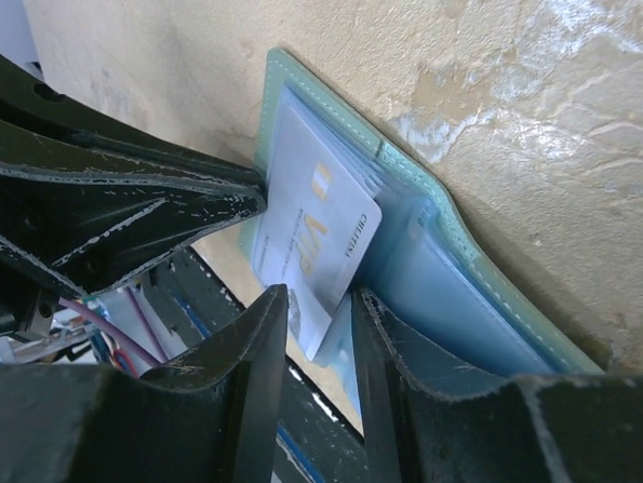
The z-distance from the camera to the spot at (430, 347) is 9.1 centimetres.
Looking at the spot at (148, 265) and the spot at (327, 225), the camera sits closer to the spot at (327, 225).
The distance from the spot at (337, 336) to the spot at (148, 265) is 8.1 centimetres.
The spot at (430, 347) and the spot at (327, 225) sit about 6.2 centimetres from each other.
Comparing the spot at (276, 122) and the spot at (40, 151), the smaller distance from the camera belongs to the spot at (40, 151).
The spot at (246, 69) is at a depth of 16.5 centimetres.
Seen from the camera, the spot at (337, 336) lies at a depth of 17.0 centimetres.
